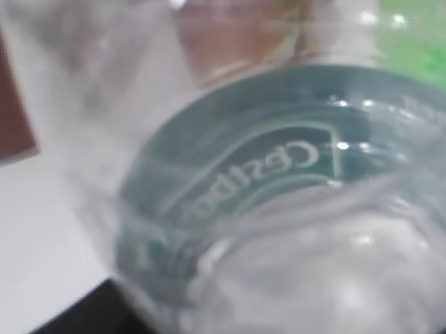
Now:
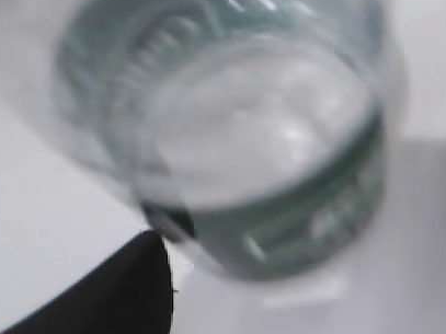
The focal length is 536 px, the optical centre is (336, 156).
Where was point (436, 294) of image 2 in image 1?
out of view
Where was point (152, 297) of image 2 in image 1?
on the gripper
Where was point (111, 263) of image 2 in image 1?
on the gripper
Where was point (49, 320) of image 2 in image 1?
on the gripper
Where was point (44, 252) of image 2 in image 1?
out of view
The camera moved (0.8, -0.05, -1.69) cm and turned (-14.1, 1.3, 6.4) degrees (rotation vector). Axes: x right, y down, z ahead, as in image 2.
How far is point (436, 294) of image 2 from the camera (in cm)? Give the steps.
In image 1: out of view, so can't triangulate
Depth: about 14.3 cm
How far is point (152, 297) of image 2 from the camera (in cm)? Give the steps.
In image 1: it moves with the camera, so can't triangulate
Depth: about 10.8 cm
